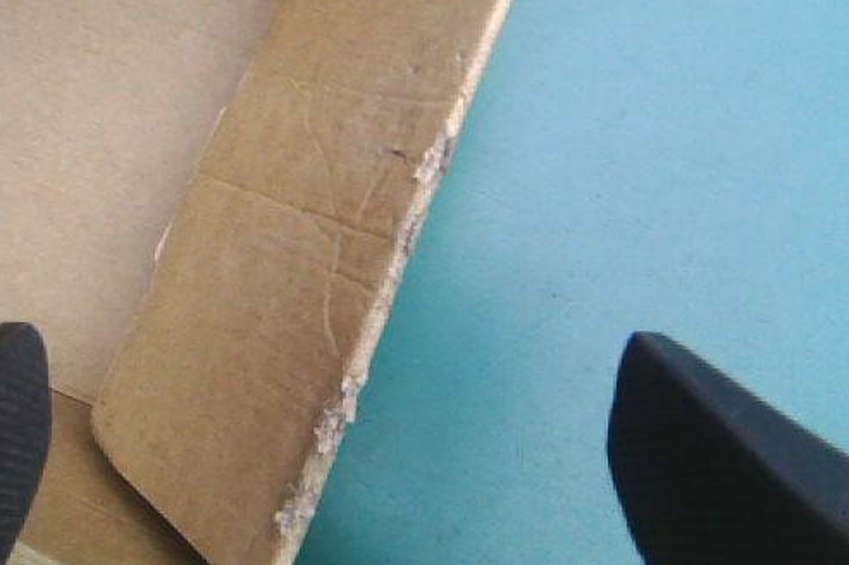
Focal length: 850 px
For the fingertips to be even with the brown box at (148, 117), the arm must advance 0.205 m.
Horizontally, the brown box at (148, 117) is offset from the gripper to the left.
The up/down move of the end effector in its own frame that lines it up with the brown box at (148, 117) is 0.025 m down.
